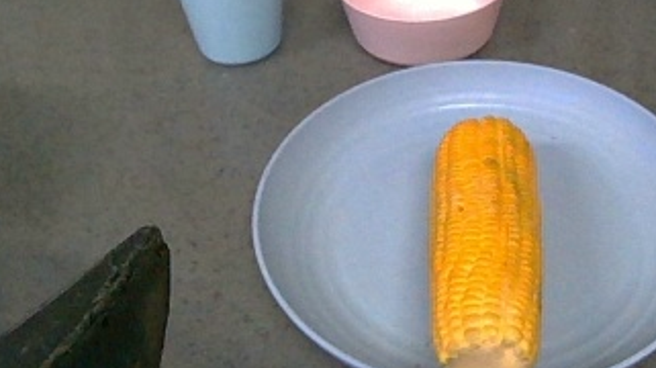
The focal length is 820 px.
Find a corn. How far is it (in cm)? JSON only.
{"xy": [487, 252], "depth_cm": 32.6}
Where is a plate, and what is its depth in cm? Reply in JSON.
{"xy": [632, 232], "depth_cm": 41.0}
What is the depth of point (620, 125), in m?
0.45
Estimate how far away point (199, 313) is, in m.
0.38
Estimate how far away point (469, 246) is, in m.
0.33
